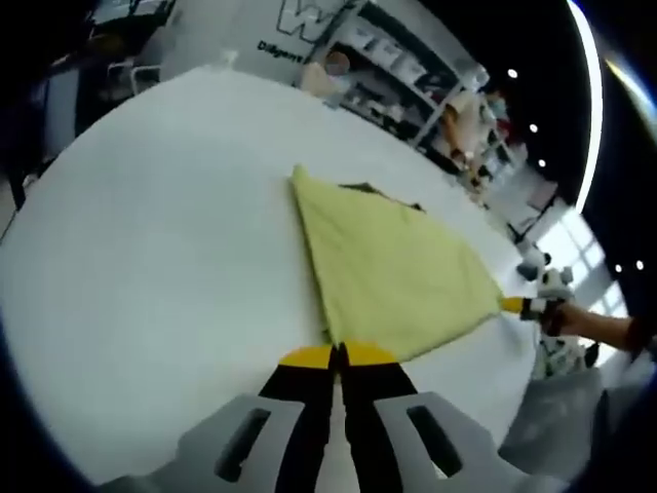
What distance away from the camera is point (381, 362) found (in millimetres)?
85

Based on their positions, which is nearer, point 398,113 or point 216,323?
point 216,323

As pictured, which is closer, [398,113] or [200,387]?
[200,387]

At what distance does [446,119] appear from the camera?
4.054 ft

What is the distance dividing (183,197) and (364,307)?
0.172 metres

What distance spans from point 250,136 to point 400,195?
0.949 feet

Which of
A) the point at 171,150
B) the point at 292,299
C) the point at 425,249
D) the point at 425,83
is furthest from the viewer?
the point at 425,83

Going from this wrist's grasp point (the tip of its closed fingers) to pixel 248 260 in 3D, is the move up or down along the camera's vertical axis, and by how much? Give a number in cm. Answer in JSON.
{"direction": "up", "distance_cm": 4.1}

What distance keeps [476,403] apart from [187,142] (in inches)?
17.18

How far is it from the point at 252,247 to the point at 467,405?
0.821 feet

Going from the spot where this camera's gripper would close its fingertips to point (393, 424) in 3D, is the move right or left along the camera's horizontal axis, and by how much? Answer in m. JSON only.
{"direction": "right", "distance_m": 0.020}

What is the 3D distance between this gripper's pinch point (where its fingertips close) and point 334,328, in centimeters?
1.4

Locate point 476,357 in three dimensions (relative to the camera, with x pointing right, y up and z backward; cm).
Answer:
(17.3, -13.4, -19.6)

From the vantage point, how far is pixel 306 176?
0.245 meters

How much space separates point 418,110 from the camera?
2.590m

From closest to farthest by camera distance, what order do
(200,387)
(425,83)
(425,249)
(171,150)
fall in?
1. (200,387)
2. (171,150)
3. (425,249)
4. (425,83)

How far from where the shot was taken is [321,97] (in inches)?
46.02

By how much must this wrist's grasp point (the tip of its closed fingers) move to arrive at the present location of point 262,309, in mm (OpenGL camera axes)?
(-42, 11, -4)

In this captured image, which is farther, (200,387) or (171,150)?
(171,150)

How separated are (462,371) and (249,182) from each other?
29.5cm

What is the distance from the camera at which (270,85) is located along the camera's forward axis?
614 mm

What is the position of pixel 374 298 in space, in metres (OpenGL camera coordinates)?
(0.032, -0.041, -0.168)

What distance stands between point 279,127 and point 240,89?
27.0 cm

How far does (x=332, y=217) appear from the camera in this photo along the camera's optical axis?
21.0cm

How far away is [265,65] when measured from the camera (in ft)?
5.555

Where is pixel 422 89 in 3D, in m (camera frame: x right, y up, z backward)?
(1.236, 2.182, -2.264)

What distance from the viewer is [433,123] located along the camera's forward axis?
2.256 meters
